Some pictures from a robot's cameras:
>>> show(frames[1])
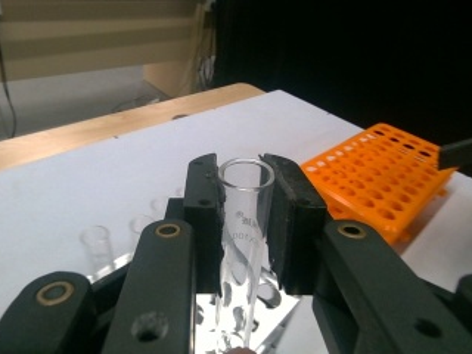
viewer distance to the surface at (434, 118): 103.6 cm.
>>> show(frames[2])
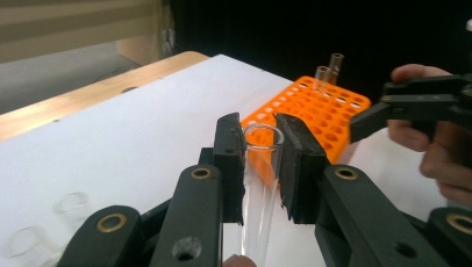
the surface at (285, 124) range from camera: 9.8 cm.
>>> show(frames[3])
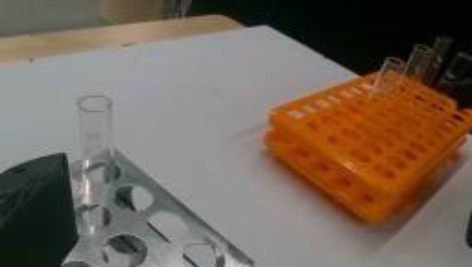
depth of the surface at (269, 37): 64.8 cm.
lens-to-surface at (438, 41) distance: 41.4 cm.
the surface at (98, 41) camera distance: 53.8 cm.
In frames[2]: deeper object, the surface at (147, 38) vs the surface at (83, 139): The surface at (147, 38).
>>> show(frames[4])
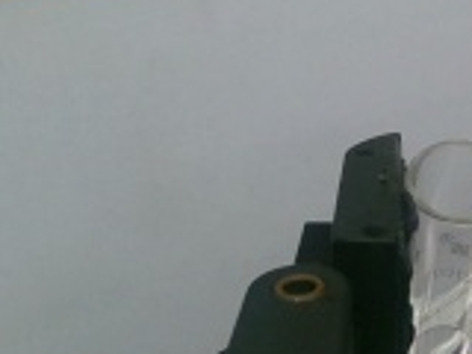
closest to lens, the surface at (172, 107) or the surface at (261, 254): The surface at (261, 254).
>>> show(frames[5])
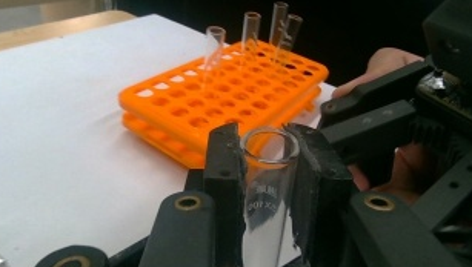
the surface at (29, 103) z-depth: 34.8 cm.
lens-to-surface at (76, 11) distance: 175.0 cm.
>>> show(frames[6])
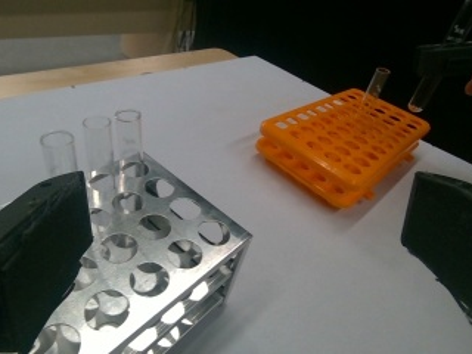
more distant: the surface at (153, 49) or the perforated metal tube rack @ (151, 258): The surface at (153, 49).
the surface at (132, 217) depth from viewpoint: 17.5 cm.
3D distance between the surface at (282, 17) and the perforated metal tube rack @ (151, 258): 134.9 cm.
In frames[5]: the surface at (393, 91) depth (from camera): 15.8 cm.
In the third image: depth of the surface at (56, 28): 204.5 cm.
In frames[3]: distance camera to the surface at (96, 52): 46.9 cm.
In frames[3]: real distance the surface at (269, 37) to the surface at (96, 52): 28.6 cm.
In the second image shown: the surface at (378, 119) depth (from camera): 21.0 cm.
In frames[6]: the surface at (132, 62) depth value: 56.4 cm.
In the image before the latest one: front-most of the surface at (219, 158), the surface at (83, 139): The surface at (219, 158).
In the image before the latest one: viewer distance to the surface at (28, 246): 22.0 cm.
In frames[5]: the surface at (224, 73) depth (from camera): 37.1 cm.
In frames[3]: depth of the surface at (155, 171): 32.1 cm.
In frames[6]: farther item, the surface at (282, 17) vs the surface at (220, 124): The surface at (282, 17).
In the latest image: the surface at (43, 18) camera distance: 133.9 cm.
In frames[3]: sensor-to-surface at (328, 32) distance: 129.8 cm.
